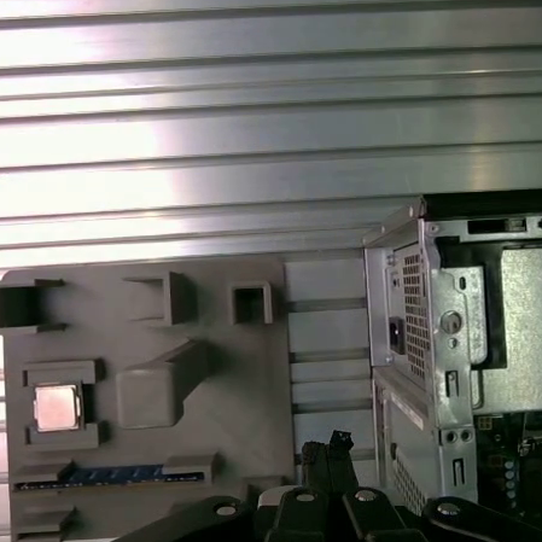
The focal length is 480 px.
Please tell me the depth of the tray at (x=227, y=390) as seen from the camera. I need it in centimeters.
37.0 centimeters
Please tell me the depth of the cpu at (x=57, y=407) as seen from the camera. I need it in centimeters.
35.3 centimeters
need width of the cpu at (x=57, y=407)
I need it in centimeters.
3.5 centimeters
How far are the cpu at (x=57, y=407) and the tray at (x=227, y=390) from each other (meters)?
0.126 meters
